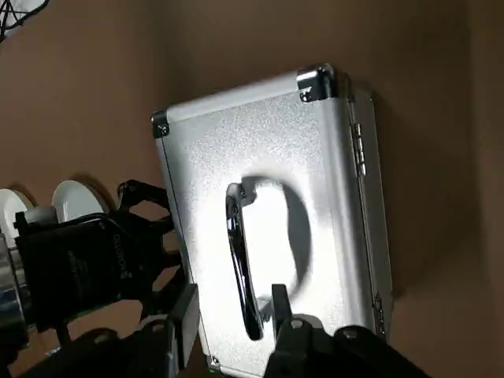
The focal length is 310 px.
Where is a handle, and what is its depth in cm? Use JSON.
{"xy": [235, 193], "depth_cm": 20.5}
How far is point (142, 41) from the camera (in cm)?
44.1
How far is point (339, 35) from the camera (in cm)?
31.4
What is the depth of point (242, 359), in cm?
26.4
